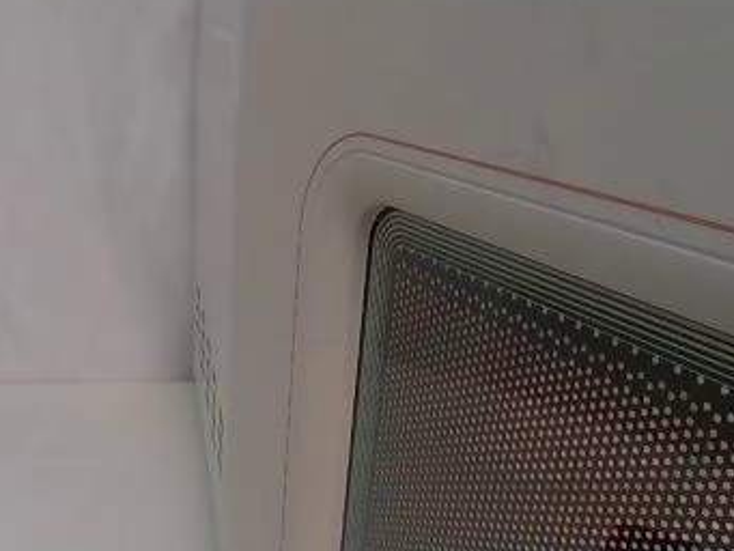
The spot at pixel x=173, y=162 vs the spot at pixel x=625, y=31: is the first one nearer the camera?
no

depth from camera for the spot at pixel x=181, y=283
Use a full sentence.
From the lens, the spot at pixel x=181, y=283 is about 53.9 centimeters away.

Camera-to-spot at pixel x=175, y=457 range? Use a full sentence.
From the viewpoint of this photo, the spot at pixel x=175, y=457 is 46.9 centimeters away.

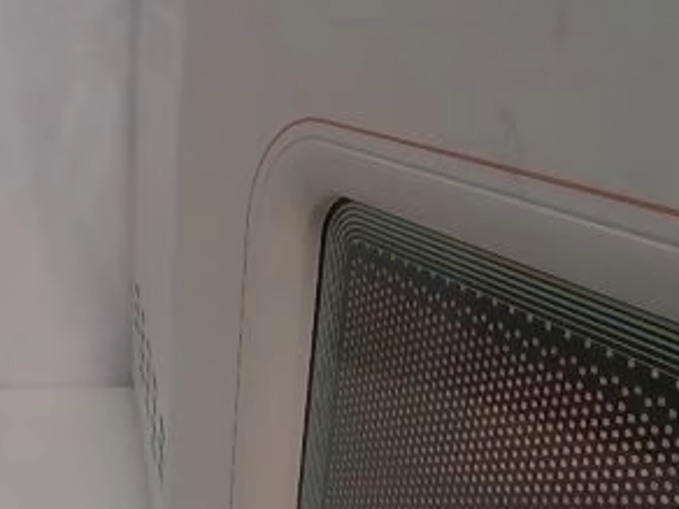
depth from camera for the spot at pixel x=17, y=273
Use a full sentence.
From the lens, the spot at pixel x=17, y=273 is about 51.7 centimeters away.

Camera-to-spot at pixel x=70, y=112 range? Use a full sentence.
From the viewpoint of this photo, the spot at pixel x=70, y=112 is 49.9 centimeters away.

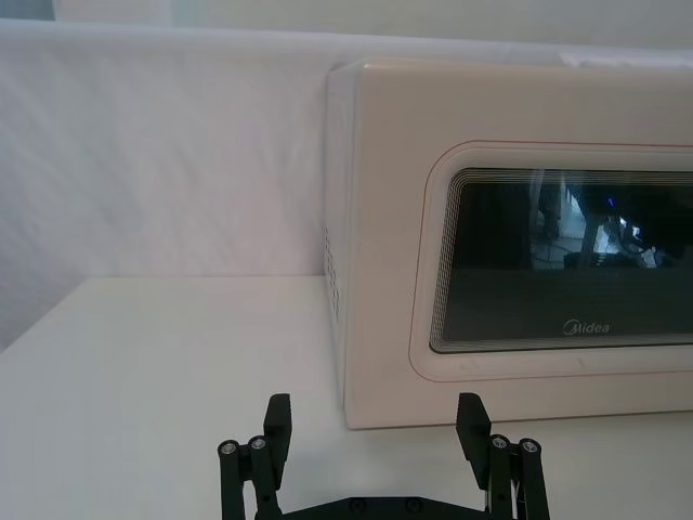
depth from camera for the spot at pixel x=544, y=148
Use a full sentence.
From the lens, the spot at pixel x=544, y=148 is about 23.6 centimeters away.

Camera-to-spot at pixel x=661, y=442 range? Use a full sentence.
From the viewpoint of this photo, the spot at pixel x=661, y=442 is 33.1 centimeters away.

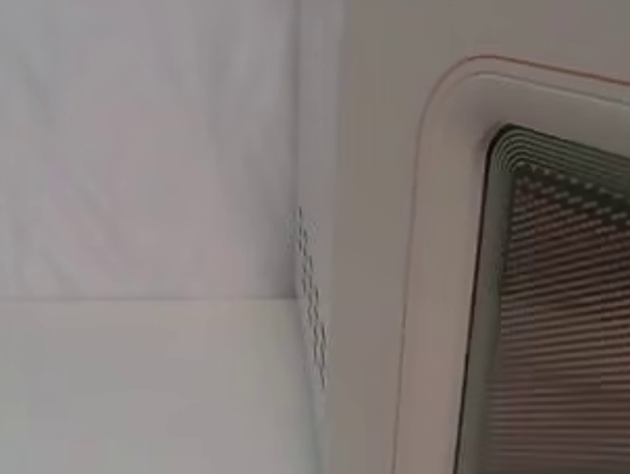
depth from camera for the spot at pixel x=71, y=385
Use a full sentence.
From the lens, the spot at pixel x=71, y=385 is about 46.3 centimeters away.

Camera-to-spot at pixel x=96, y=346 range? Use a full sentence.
From the viewpoint of this photo, the spot at pixel x=96, y=346 is 50.3 centimeters away.

